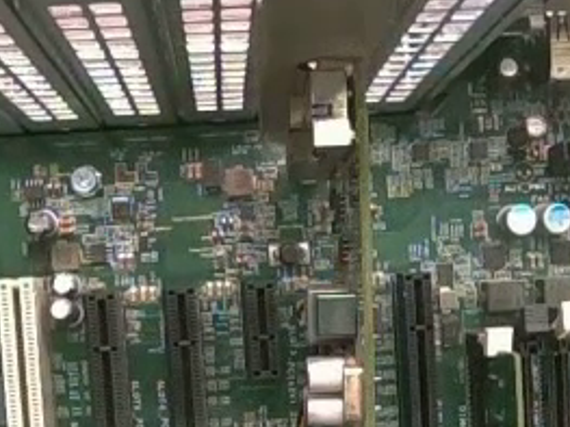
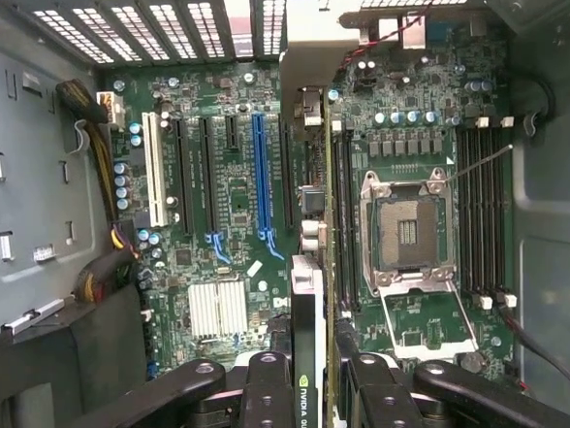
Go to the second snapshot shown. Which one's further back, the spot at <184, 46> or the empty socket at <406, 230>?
Looks like the empty socket at <406, 230>.
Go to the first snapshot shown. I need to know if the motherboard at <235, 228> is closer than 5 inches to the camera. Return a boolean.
false
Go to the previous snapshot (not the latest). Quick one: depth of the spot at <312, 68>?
Somewhere near 6.9 inches.
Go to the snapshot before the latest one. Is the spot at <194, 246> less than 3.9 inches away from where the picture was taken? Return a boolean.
false
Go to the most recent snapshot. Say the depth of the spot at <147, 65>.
The camera is 11.4 inches from the spot at <147, 65>.
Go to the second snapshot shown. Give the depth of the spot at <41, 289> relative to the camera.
Roughly 8.1 inches from the viewpoint.
